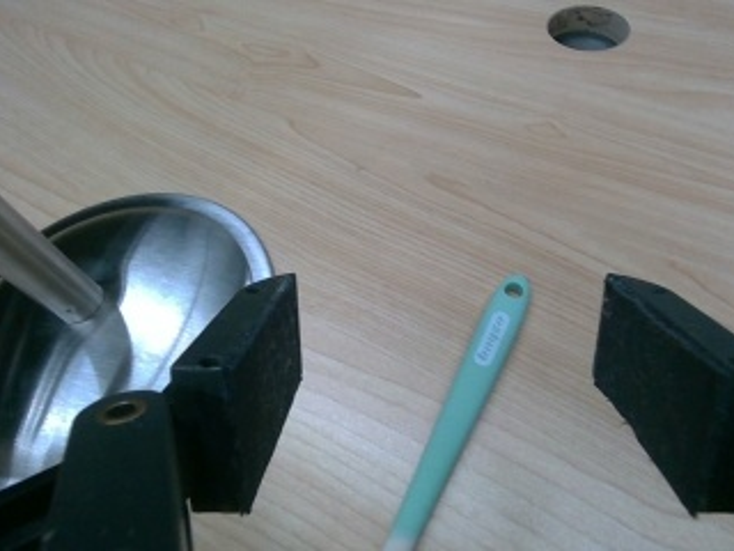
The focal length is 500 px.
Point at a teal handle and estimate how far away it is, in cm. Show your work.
Position in the image: (473, 379)
Edge pixels: (440, 407), (476, 423)
Apparent size = √((476 − 440)² + (423 − 407)²) = 39 px
Real size ≈ 1.4 cm
Distance = focal length × real size ÷ apparent size = 500 × 1.4 ÷ 39 = 17.9 cm
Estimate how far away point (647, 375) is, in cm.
8.5
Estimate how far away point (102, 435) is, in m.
0.060
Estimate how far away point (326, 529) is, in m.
0.165
